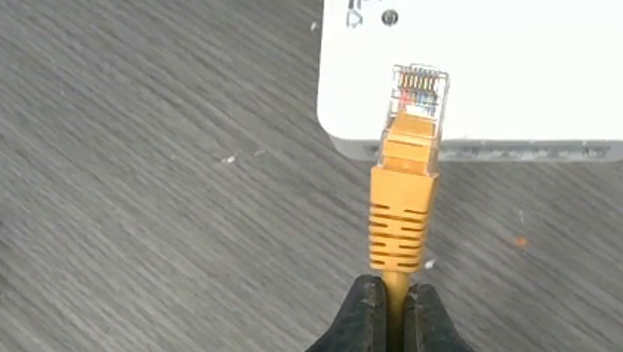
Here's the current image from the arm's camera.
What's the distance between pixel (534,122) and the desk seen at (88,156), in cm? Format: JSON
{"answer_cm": 15.4}

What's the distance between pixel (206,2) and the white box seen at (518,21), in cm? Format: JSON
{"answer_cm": 11.5}

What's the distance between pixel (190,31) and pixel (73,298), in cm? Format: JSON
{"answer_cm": 10.1}

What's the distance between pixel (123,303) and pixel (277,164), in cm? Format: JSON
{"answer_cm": 6.9}

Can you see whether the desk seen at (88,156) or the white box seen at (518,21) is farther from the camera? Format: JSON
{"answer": "desk"}

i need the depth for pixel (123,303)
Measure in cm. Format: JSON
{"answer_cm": 22.1}

